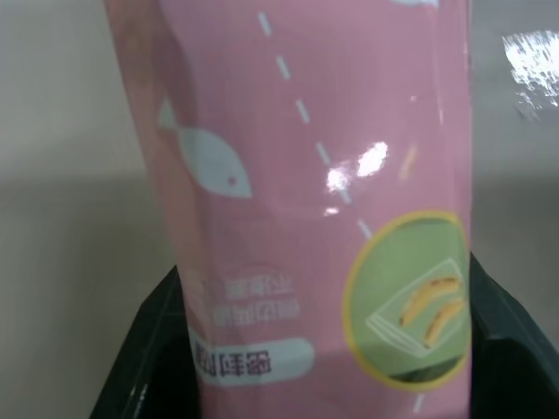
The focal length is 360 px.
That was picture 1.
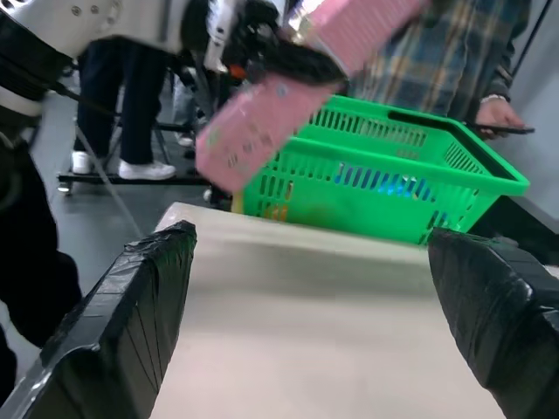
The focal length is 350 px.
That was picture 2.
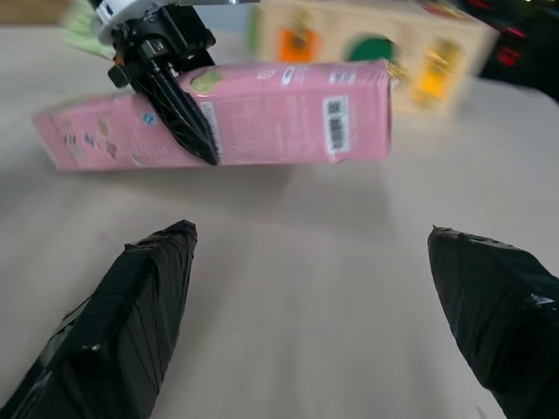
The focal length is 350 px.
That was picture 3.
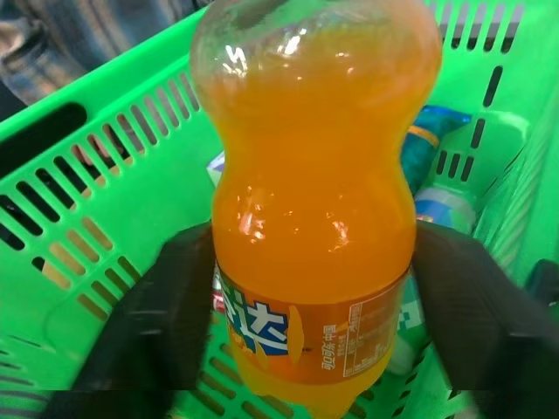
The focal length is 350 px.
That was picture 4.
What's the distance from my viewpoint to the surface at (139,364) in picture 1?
59 mm
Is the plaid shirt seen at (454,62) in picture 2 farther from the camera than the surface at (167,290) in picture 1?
yep
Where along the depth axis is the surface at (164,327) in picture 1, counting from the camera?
64 mm
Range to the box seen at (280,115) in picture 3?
222 mm
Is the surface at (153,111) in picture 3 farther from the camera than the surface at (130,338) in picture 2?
yep
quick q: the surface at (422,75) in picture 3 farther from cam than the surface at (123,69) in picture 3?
yep
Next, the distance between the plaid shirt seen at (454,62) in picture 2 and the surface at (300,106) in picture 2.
693 mm
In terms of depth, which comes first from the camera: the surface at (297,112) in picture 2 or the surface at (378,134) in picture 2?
the surface at (297,112) in picture 2
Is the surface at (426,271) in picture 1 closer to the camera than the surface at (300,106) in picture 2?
yep
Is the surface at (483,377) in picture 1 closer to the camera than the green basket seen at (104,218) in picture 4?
yep
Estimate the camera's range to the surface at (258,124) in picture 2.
314 mm
